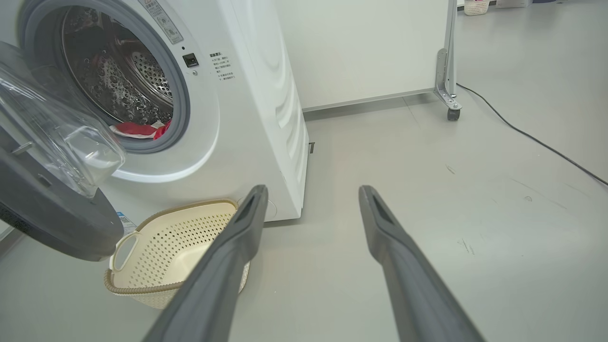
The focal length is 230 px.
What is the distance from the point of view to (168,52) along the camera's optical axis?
1.277 feet

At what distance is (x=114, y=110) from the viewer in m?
0.564

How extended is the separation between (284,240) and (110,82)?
615 mm

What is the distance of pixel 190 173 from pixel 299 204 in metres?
0.271

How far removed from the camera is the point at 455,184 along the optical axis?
1.951 feet

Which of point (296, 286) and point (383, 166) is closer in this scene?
point (296, 286)

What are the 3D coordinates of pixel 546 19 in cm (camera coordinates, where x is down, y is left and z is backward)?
(-113.7, -165.4, -144.6)

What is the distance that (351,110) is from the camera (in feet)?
3.526

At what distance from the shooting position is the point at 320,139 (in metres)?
0.945

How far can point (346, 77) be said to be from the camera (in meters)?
0.900

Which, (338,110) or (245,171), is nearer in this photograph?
(245,171)

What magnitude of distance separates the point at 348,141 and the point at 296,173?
1.107 ft

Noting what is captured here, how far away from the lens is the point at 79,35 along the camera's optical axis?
481 mm

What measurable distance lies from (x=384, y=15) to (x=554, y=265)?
83.1 cm

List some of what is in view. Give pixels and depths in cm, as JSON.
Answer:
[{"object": "wheeled white panel", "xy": [448, 95], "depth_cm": 86.1}, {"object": "basket", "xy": [189, 208], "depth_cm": 58.4}]

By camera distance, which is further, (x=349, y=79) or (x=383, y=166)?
(x=349, y=79)

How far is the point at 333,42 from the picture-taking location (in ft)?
2.717

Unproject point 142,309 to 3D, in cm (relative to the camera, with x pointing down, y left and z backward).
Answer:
(28.7, 37.5, -53.2)
